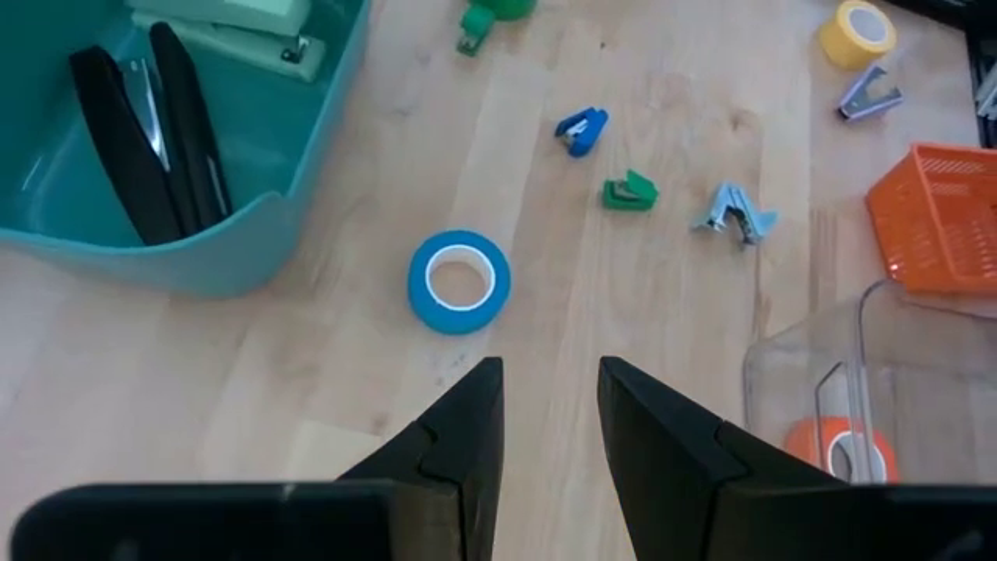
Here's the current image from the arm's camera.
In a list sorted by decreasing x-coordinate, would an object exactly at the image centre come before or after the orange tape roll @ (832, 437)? After.
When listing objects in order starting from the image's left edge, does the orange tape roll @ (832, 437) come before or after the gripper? After.
